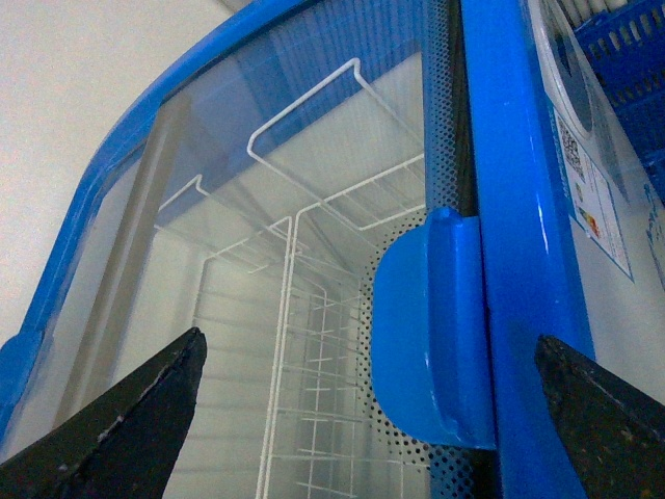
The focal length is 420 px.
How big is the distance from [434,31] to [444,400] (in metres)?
0.19

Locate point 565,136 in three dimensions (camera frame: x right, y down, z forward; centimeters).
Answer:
(10.8, -5.5, 19.0)

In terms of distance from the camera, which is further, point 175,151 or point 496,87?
point 175,151

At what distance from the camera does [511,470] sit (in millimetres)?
113

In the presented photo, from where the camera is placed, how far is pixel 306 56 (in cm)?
31.8

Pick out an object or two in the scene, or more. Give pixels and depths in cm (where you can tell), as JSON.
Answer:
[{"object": "blue crate", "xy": [623, 42]}, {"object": "sticker", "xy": [597, 198], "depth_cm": 20.7}]

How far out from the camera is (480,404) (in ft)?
0.40

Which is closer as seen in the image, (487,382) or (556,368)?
(556,368)

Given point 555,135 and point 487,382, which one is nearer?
point 487,382

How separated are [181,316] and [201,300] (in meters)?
0.04

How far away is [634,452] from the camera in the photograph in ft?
0.23

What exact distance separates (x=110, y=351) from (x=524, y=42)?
304 mm

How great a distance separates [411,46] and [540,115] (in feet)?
0.48

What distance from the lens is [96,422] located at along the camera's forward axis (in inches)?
2.65

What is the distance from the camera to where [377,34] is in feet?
0.93

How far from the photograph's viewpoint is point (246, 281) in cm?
67.8

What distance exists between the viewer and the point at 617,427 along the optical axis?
0.07 m

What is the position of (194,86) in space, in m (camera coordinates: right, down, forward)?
(-0.125, -0.153, 0.375)
